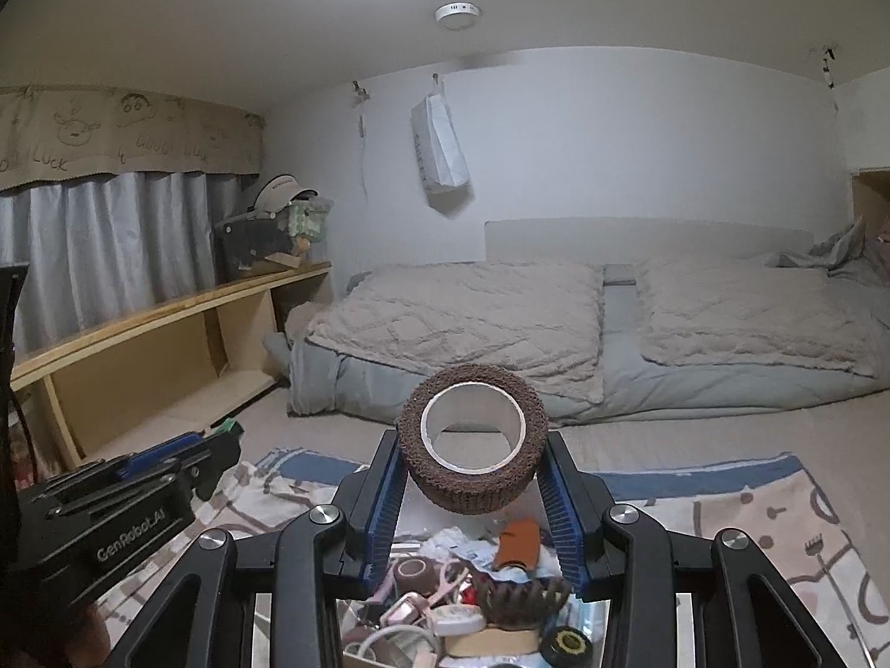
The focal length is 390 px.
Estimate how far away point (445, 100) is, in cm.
102.6
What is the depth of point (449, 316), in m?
0.890
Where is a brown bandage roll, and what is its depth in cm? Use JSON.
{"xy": [468, 393], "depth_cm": 12.3}
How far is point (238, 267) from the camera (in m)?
1.090
